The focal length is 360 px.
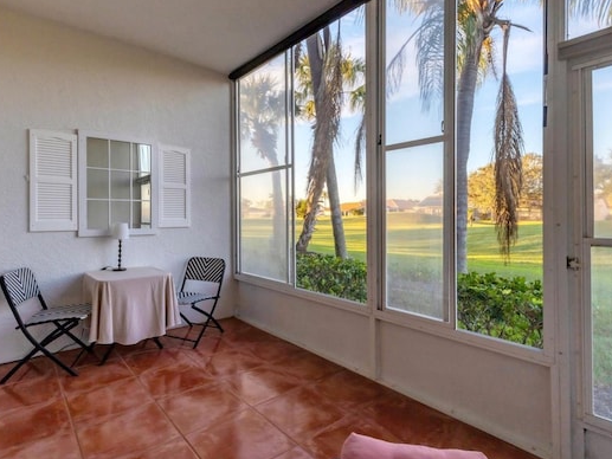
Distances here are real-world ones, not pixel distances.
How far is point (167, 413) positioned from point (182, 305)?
5.53 ft

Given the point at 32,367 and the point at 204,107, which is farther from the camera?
the point at 204,107

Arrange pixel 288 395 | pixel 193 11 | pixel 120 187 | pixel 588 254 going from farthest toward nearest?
pixel 120 187, pixel 193 11, pixel 288 395, pixel 588 254

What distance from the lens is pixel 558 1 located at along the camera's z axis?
2034 mm

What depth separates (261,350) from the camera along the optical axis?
3.63 meters

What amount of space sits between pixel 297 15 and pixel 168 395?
138 inches

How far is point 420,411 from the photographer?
8.46 ft

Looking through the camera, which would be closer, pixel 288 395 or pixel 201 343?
pixel 288 395

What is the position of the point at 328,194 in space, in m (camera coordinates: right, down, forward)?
(0.22, -0.36, 3.60)

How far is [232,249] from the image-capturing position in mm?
4761

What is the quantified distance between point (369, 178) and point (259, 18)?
1.92 m

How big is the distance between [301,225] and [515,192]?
211cm

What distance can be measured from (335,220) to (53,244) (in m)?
2.83

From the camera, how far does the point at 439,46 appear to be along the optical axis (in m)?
2.58

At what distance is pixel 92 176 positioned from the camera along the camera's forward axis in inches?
145

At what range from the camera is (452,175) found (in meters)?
2.53

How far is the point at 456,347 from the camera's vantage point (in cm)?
254

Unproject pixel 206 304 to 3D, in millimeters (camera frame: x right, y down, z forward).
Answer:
(-1291, 964, 4548)

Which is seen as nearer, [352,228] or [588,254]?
[588,254]

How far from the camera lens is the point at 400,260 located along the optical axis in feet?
9.42

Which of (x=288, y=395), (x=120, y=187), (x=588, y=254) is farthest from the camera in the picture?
(x=120, y=187)

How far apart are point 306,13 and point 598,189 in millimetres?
2740

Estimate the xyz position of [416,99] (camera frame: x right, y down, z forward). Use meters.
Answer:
(0.83, -0.99, 2.73)
